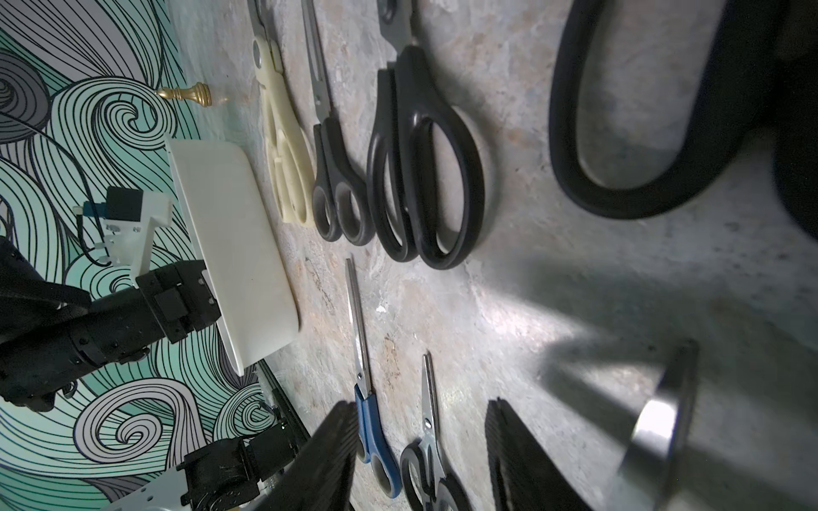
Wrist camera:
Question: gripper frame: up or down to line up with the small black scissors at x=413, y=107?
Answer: up

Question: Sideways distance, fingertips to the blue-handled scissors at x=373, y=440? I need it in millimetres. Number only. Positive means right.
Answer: -33

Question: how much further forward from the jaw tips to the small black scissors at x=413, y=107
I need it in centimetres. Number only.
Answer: 4.5

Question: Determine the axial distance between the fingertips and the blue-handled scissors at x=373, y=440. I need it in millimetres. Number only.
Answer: 69

